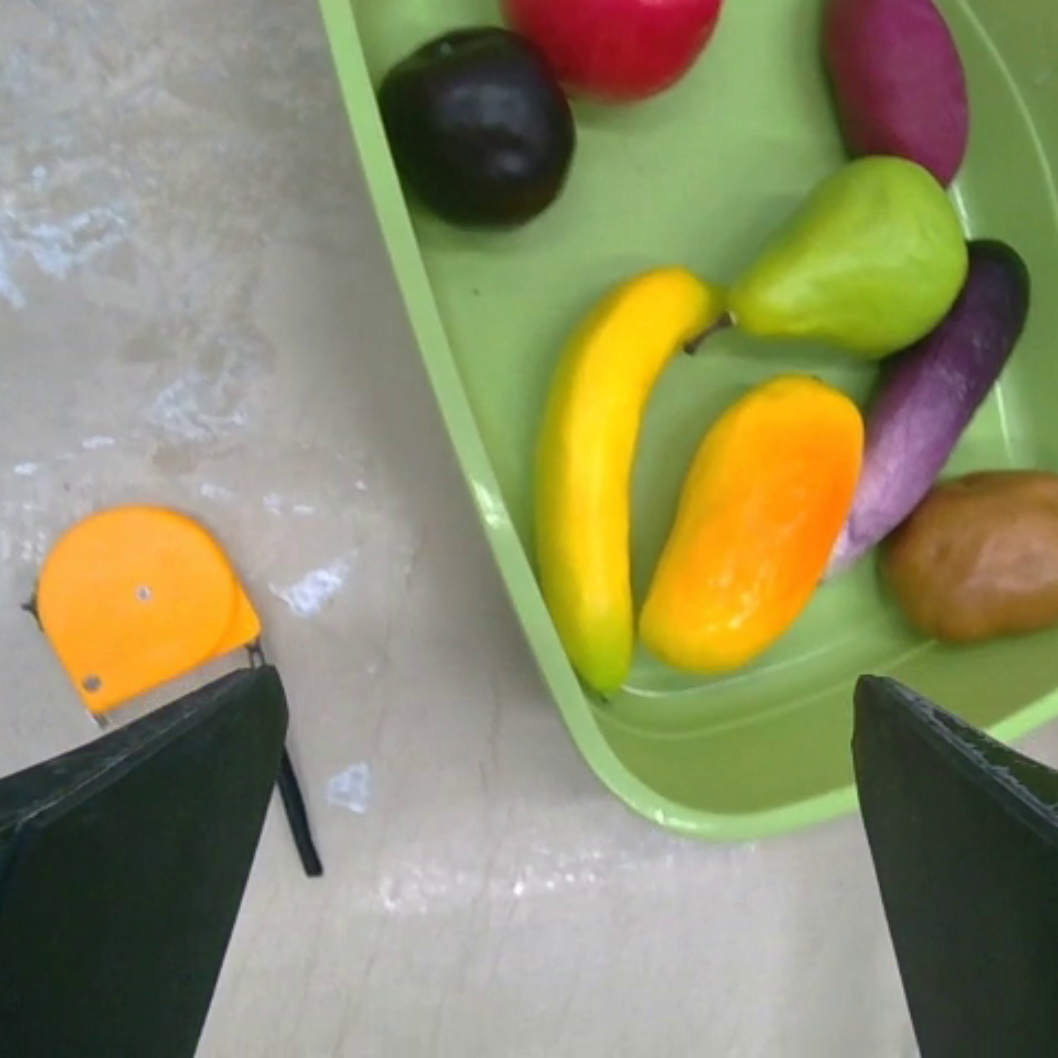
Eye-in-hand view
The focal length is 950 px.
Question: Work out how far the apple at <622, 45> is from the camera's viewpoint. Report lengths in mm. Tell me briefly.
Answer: The z-distance from the camera to the apple at <622, 45> is 309 mm.

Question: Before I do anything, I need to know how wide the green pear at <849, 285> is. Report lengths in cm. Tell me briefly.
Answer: The real width of the green pear at <849, 285> is roughly 7.0 cm.

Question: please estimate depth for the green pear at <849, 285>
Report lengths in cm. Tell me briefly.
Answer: The estimated depth of the green pear at <849, 285> from the camera is 32.7 cm.

